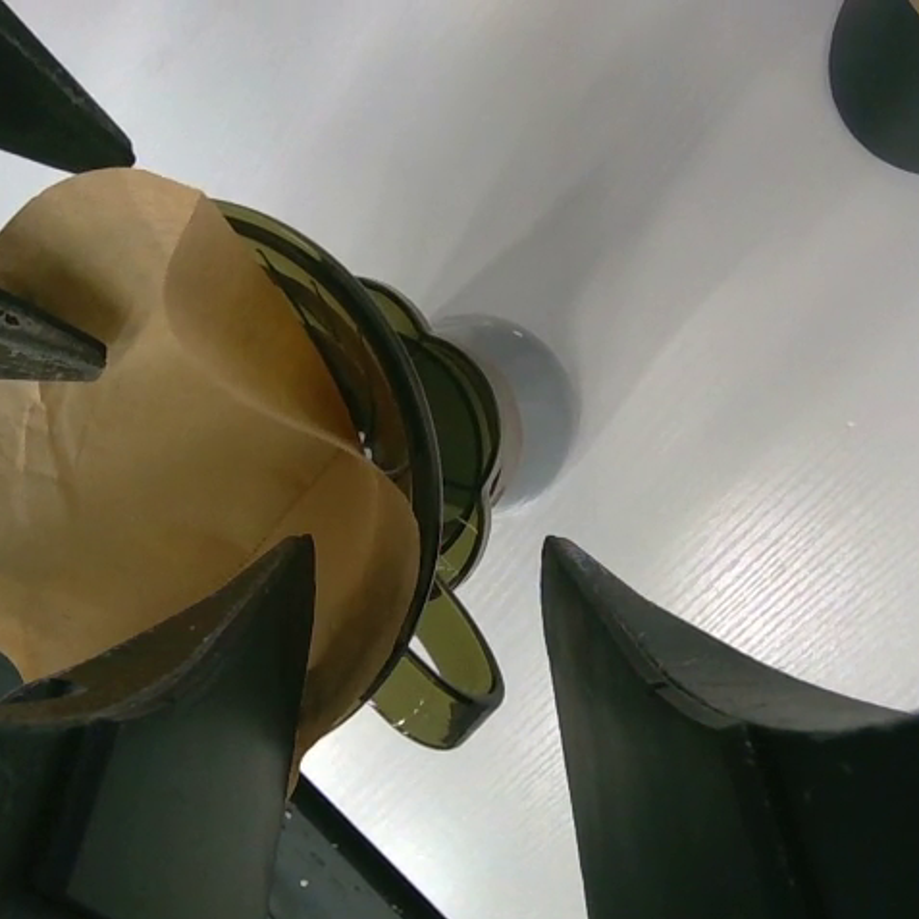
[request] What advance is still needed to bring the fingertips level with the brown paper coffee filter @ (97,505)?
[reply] 1.3 cm
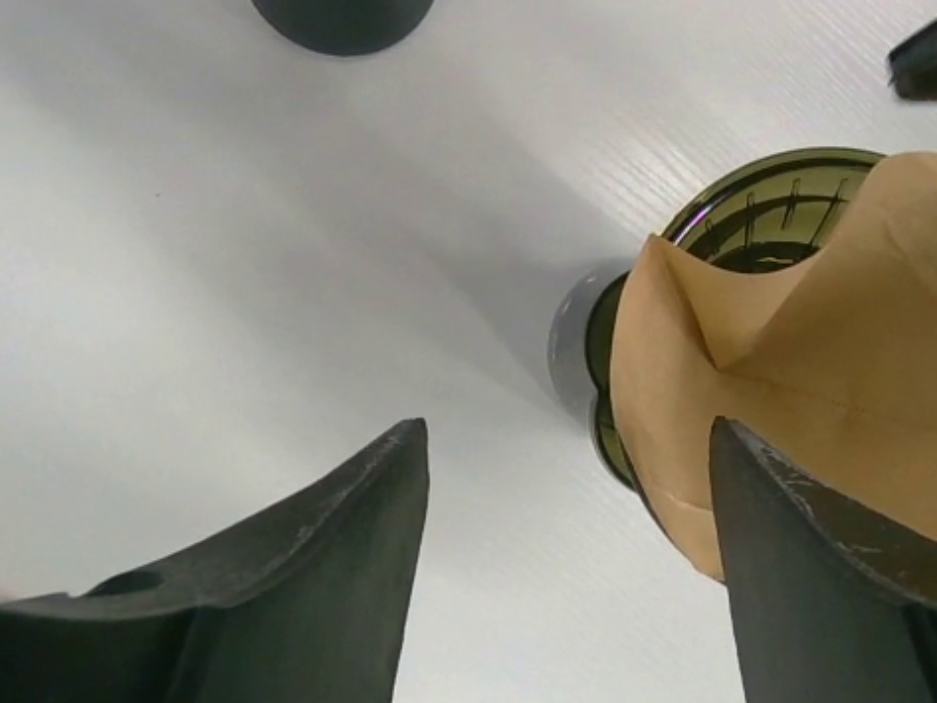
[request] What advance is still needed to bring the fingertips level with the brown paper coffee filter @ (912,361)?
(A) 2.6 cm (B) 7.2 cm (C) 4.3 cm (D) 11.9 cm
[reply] A
